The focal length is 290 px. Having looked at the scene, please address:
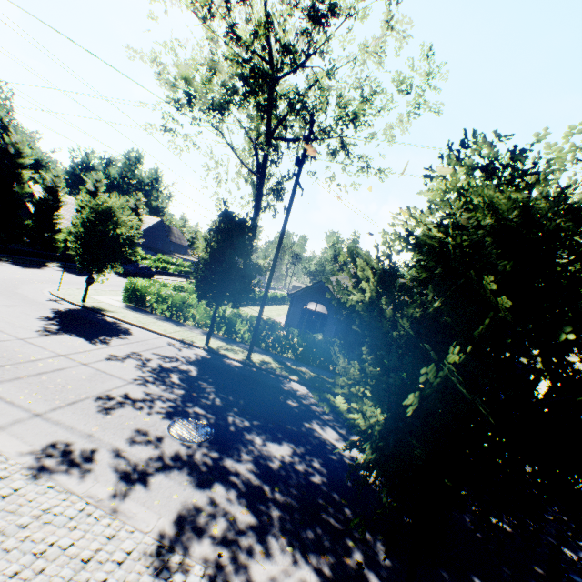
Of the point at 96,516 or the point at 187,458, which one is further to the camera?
the point at 187,458

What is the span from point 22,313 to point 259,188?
14.3m

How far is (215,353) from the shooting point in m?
14.2

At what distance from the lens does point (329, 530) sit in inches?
214

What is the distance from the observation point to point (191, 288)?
26.1 m

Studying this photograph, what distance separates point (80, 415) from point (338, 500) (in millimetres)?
6157

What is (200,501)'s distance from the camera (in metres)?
5.26

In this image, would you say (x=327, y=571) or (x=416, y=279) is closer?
(x=416, y=279)

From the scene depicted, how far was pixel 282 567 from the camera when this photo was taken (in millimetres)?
4449

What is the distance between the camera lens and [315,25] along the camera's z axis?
14.7 meters

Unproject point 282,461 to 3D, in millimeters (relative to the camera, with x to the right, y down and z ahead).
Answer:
(-210, 4152, 7086)

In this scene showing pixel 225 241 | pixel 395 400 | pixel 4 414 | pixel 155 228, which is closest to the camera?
pixel 395 400

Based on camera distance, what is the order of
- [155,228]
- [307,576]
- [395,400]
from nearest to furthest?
[395,400], [307,576], [155,228]

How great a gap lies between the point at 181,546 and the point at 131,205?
44601 millimetres

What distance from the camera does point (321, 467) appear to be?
23.9ft

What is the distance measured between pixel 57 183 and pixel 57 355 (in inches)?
1157

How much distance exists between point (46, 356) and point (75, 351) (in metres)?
0.93

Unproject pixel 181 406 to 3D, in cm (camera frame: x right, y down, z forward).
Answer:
(-314, 332, 834)

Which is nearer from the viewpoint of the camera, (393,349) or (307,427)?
(393,349)

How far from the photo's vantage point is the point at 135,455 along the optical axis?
5.96 m

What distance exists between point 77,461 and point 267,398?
6.09 meters

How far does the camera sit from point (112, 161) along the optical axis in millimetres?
78188

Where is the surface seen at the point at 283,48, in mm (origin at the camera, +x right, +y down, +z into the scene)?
(-394, -12349, 14828)
